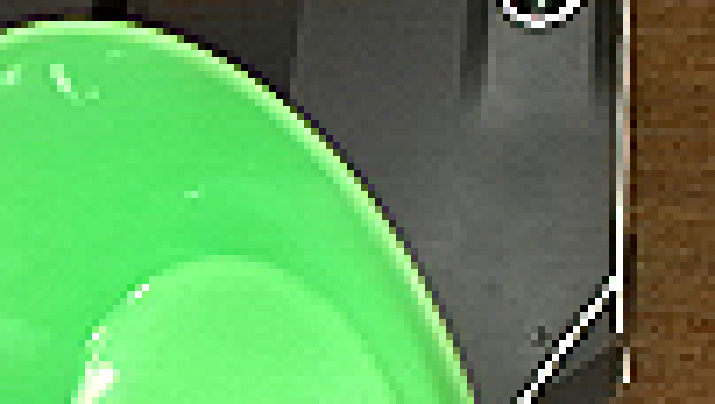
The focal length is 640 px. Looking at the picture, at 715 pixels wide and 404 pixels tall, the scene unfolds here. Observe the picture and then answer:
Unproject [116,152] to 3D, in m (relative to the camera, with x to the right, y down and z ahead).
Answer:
(-0.062, -0.013, 0.164)

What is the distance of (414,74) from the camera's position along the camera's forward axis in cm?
45.0

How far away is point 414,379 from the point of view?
128mm

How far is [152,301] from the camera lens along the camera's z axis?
18.1 centimetres

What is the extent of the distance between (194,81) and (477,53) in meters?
0.333

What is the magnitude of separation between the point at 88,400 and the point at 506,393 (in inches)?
10.52

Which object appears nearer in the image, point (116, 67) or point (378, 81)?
point (116, 67)

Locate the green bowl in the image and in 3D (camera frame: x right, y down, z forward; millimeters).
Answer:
(81, 329), at (-81, 37, 183)

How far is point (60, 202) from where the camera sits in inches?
6.82

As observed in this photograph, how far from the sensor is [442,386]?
0.115m

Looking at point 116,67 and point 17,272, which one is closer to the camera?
point 116,67

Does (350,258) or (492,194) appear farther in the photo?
(492,194)

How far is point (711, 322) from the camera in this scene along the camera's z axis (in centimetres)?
63.0

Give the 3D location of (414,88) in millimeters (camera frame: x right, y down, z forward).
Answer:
(39, -78, 447)

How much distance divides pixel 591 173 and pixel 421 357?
0.320m

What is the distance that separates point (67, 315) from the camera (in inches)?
7.14

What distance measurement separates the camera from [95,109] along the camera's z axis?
15.7 cm

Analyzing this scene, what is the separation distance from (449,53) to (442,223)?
12.0 centimetres
